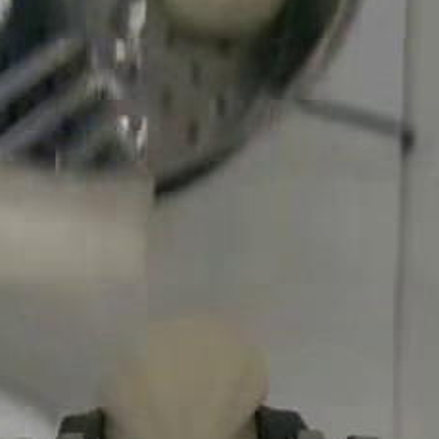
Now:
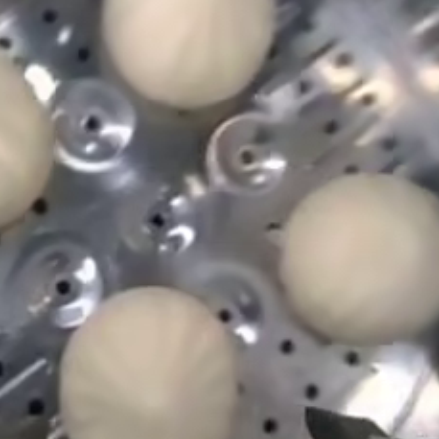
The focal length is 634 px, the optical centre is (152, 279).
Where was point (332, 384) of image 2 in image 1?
[208, 56]
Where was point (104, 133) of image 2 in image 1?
out of view
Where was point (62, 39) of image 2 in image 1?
out of view
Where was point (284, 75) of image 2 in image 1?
out of view
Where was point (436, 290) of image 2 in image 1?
out of view
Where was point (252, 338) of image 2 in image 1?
[139, 24]
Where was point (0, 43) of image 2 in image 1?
out of view
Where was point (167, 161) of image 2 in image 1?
out of view
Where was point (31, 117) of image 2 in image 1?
out of view
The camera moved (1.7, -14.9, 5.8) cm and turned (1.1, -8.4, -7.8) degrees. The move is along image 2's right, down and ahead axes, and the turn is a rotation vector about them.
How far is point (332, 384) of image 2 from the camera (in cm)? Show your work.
Same point in image 1: (208, 56)
Lens distortion: small
Corrected for the turn = (208, 56) rotated by (-1.1, 8.4, 7.8) degrees = (333, 80)
Shift in y = 80 - 384 = -304 px
Pixels from centre = 80 - 279 = -199 px
Depth = (focal length · move down - pixels from centre · move ahead) / shift = (634 · (-14.9) - (-199) · 5.8) / (-304) = (-9446.6 - (-1154.2)) / (-304) = -8292.4 / (-304) = 27.3 cm
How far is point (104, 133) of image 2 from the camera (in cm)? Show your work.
Same point in image 1: out of view, so can't triangulate
Depth by eye ≈ 27.9 cm
